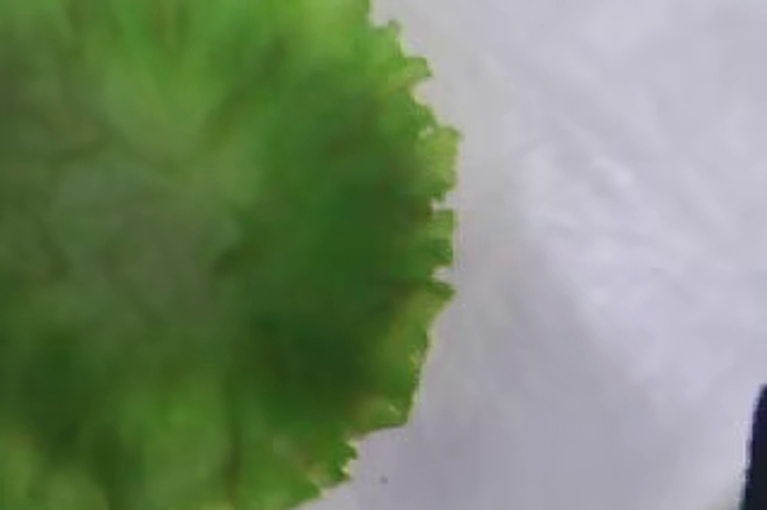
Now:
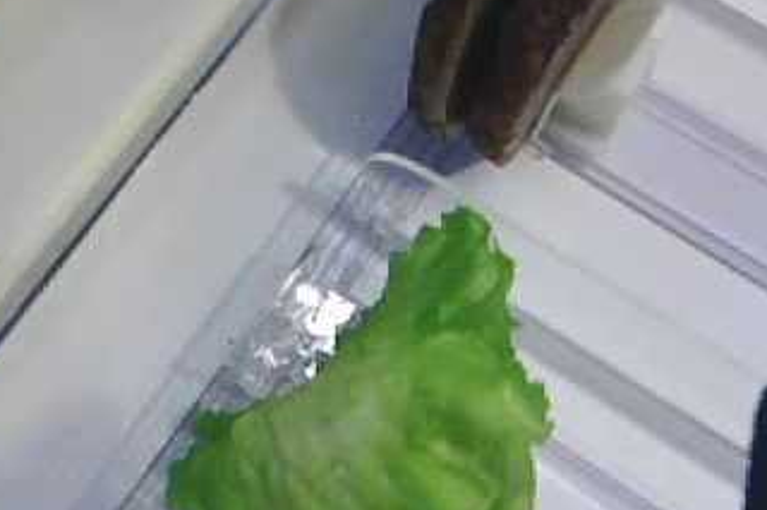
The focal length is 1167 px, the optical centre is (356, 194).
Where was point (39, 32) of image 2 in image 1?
[439, 491]
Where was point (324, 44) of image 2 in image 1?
out of view
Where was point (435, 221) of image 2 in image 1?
out of view
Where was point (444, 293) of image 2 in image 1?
out of view
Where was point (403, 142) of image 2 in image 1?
out of view
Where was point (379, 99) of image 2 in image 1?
out of view
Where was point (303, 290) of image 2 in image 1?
out of view
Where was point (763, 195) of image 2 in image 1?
out of view
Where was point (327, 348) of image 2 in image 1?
out of view
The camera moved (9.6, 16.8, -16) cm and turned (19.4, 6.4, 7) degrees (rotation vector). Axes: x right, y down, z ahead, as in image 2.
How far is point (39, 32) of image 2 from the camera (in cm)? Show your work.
Same point in image 1: (439, 491)
Lens distortion: small
With the camera's turn undone = (439, 491) rotated by (-19.4, -6.4, -7) degrees = (378, 962)
Disparity in y = 962 - 32 = 930 px
Pixels from centre = 962 - 194 = 768 px
Depth = (focal length * move down - pixels from centre * move ahead) / disparity = (1167 * 16.8 - 768 * (-16)) / 930 = (19605.6 - (-12288)) / 930 = 31893.6 / 930 = 34.3 cm
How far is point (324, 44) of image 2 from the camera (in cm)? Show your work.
Same point in image 1: out of view, so can't triangulate
Estimated depth: about 34.8 cm
